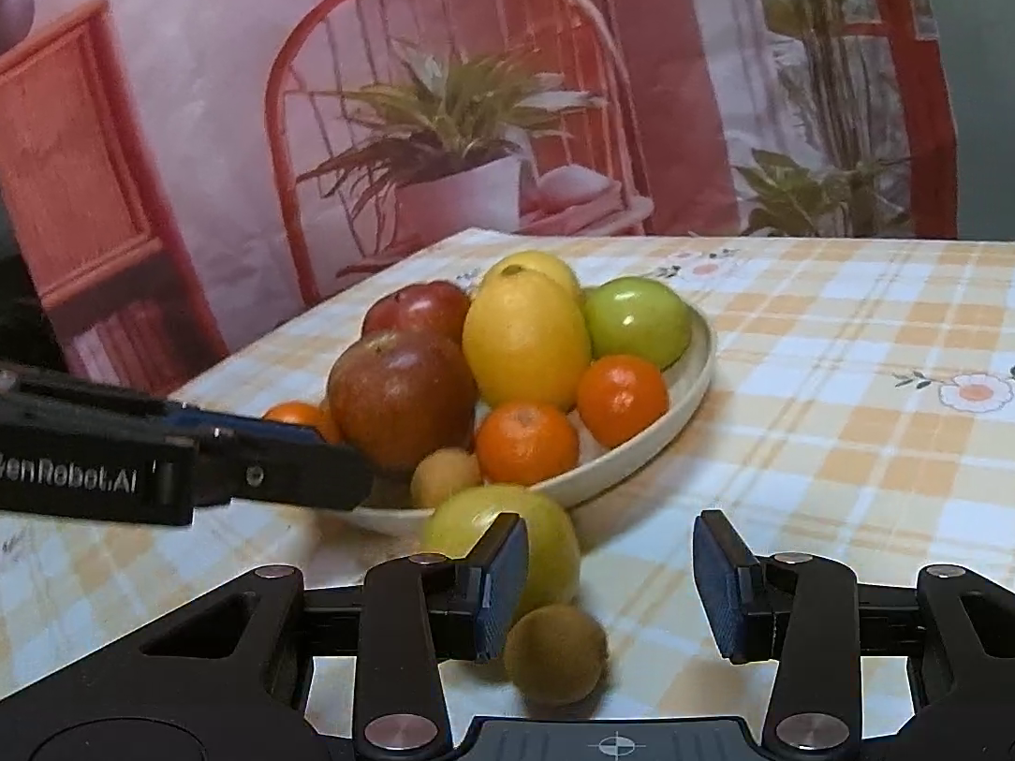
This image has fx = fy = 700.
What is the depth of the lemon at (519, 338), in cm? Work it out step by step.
True size ≈ 5.2 cm
Endpoints: (463, 335), (589, 343)
Apparent size = √((589 - 463)² + (343 - 335)²) = 126 px
Depth = focal length × true size / apparent size = 700 × 5.2 / 126 = 28.9 cm
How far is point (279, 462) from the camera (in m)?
0.167
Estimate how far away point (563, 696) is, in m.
0.166
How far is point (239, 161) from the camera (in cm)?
65.9
